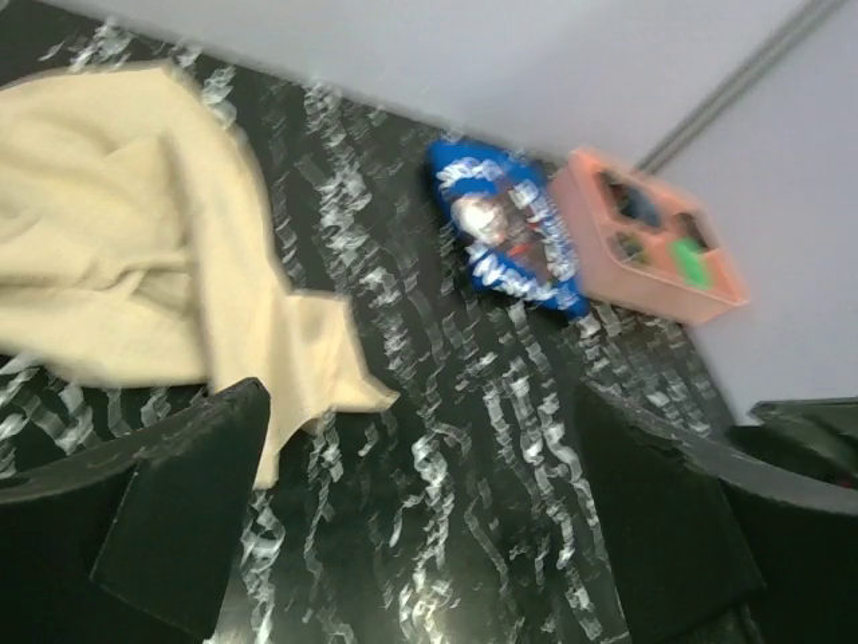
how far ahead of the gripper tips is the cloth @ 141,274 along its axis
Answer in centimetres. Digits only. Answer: 21.0
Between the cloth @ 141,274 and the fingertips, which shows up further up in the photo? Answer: the cloth @ 141,274
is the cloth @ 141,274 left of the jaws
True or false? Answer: true
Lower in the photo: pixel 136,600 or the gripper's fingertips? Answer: pixel 136,600
